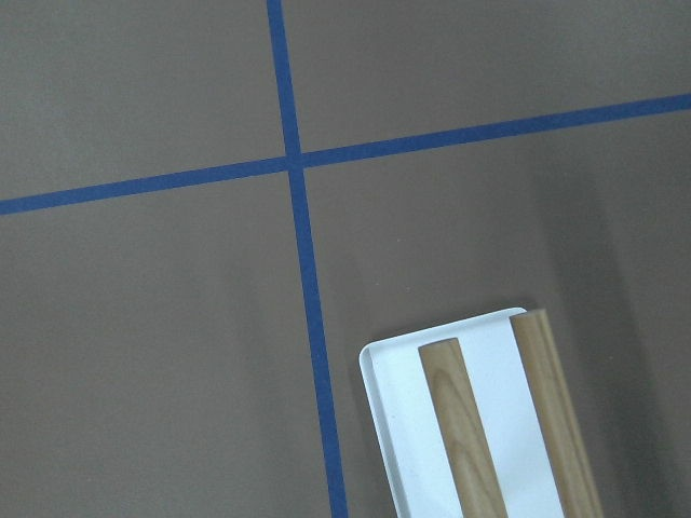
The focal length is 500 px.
Operator: Need depth of the point at [295, 85] from the camera.
Robot: 328 mm
Operator: Need depth of the point at [134, 389] from the camera.
Robot: 313 mm
Operator: Need depth of the point at [254, 174] from the camera.
Robot: 323 mm
Operator: Need depth of the point at [235, 173] from the camera.
Robot: 323 mm
Operator: Need depth of the point at [32, 267] from the camera.
Robot: 326 mm
Operator: Need depth of the point at [173, 202] from the camera.
Robot: 325 mm
Operator: how far away is the point at [557, 189] from the camera in this shot
Robot: 308 mm
